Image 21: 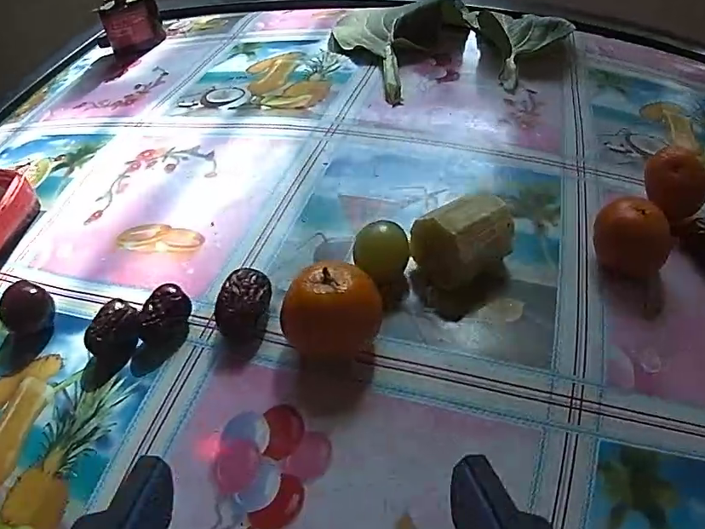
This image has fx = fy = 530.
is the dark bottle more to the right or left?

left

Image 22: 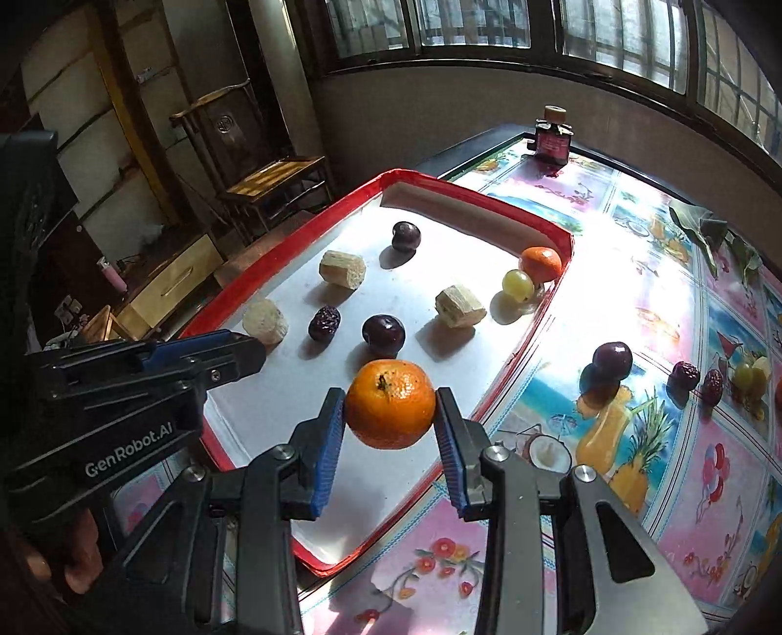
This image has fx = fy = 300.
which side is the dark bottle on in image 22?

right

